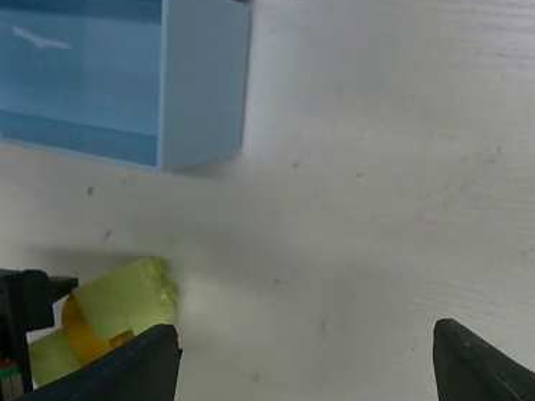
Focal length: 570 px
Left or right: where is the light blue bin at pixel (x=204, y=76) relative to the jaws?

Left.

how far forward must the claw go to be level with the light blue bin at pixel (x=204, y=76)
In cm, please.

13.3 cm.

